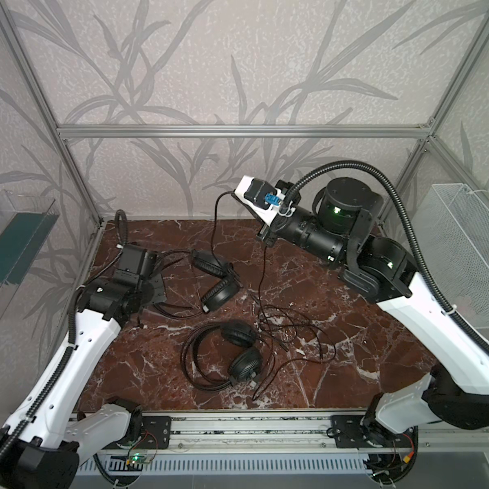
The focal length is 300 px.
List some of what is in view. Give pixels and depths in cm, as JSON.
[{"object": "green mat in bin", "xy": [18, 251], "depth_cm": 65.5}, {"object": "aluminium frame crossbar", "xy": [66, 133], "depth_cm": 95.6}]
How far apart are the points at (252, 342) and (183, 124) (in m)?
0.706
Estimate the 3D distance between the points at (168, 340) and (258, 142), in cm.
70.9
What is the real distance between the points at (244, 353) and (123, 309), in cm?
40.8
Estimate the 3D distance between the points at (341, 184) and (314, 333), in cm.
65.2
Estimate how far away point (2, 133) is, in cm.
76.0
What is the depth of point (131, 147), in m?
1.028
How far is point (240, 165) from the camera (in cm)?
109.8
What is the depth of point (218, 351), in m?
0.893
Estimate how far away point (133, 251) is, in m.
0.558
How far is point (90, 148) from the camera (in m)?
1.026
